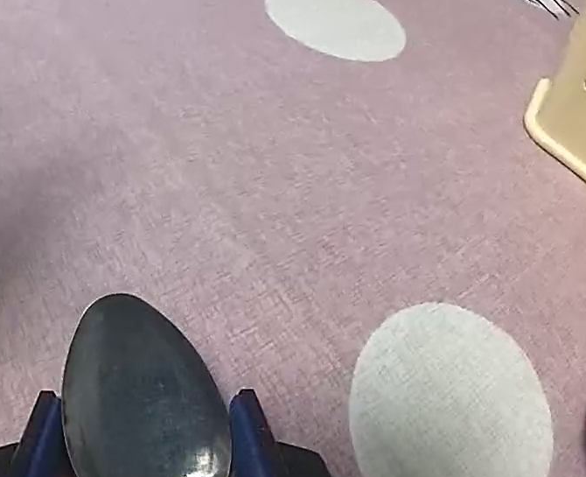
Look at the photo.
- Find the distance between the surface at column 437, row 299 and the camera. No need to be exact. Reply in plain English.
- The camera is 6 inches from the surface at column 437, row 299.
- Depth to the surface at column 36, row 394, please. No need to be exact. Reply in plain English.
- Roughly 5 inches.
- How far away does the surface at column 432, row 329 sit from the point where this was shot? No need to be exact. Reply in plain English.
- Estimated at 6 inches.
